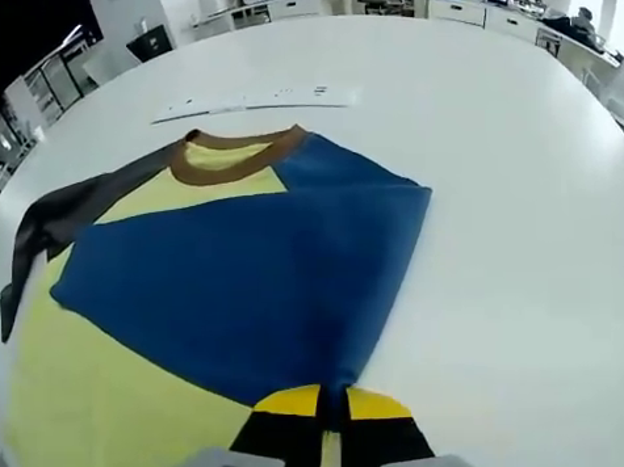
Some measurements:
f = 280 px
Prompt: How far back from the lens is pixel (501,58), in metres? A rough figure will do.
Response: It's 0.34 metres away.

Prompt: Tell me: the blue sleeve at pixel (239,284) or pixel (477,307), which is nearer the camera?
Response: Looks like pixel (477,307).

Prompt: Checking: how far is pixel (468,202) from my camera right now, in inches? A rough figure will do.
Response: It's roughly 6 inches from the lens.

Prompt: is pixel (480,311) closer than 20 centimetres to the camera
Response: yep

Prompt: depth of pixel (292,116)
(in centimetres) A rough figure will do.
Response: The camera is 26 centimetres from pixel (292,116).

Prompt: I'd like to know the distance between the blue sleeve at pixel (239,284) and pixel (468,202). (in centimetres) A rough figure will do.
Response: The distance is about 15 centimetres.

